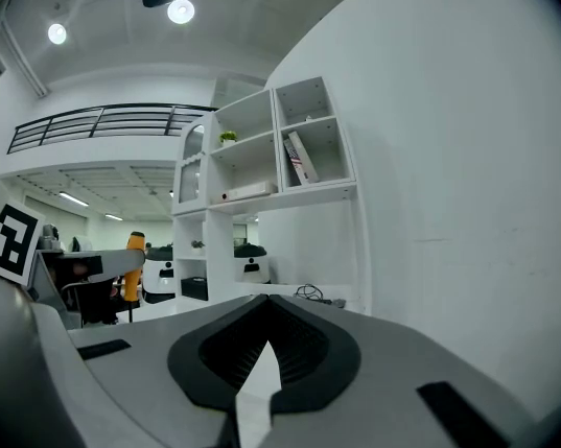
- How far into the scene is the point at <178, 258>, counting from the camera? Measure in mm. A rough figure will do. Answer in JSON.
- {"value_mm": 809}
- I'm trying to tell which is farther from the camera, the point at <204, 193> or the point at <143, 165>. Answer in JSON.
- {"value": "point at <143, 165>"}
- Compute the depth of the point at <399, 193> in camera coordinates. Measure in mm. A rough figure will do. Answer in JSON.
- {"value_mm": 619}
